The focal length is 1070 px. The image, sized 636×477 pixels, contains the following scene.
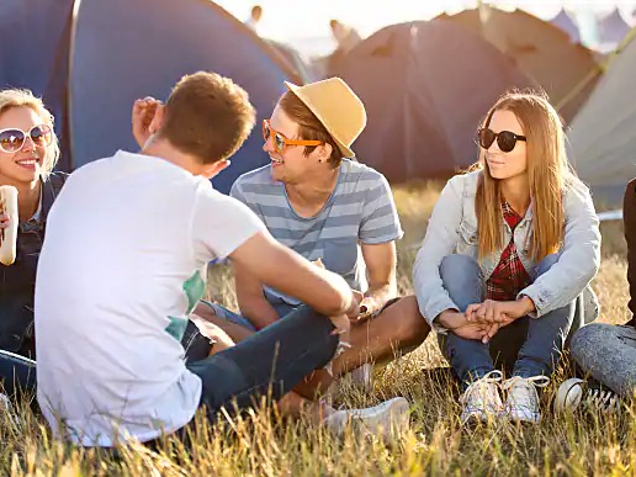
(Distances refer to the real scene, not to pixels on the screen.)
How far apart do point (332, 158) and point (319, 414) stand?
1120 mm

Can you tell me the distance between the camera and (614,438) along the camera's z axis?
290 centimetres

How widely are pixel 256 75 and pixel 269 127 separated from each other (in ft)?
12.4

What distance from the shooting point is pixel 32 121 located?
12.7 ft

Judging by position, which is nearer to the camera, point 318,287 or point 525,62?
point 318,287

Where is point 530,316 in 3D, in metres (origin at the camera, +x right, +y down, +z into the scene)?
(0.74, 0.27, 3.73)

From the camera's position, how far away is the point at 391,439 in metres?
2.92

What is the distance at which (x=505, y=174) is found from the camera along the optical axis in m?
3.88

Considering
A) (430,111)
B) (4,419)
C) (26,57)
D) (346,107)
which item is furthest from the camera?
(430,111)

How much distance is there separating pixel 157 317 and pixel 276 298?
135cm

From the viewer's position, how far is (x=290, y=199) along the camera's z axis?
4077mm

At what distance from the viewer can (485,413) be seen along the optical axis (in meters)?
3.31

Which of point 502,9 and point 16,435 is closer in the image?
point 16,435

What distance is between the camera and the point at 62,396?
285cm

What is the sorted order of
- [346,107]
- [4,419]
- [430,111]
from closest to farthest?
[4,419]
[346,107]
[430,111]

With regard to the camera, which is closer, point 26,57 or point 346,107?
point 346,107

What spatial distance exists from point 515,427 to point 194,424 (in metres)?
1.03

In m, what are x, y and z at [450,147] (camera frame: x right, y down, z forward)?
(1.24, -0.86, 10.02)

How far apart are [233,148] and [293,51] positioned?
5907 mm

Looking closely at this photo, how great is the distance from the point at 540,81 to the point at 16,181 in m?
7.25

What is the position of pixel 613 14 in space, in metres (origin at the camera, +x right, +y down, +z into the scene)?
(4.21, -3.20, 15.20)

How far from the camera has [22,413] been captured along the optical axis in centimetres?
325

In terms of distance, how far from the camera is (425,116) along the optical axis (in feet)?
33.0
